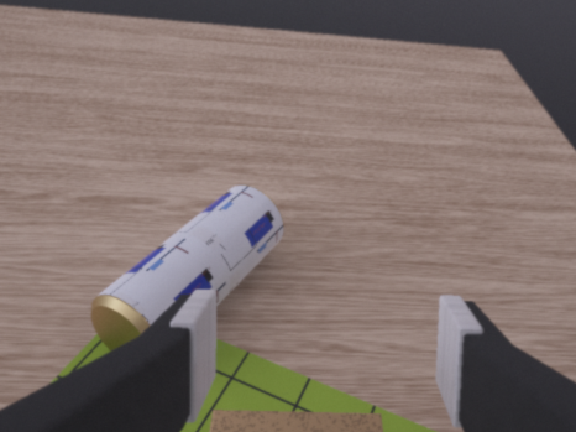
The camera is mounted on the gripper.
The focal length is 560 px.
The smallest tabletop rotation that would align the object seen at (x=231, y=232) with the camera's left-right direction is 58°.
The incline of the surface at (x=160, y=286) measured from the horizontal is 19°.
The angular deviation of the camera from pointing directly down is 50°.
